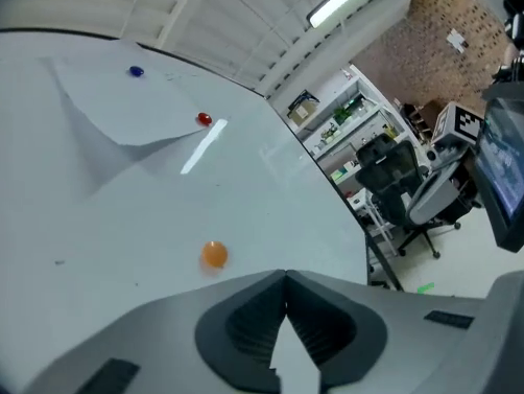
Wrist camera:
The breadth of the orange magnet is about 29 millimetres.
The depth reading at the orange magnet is 159 millimetres.
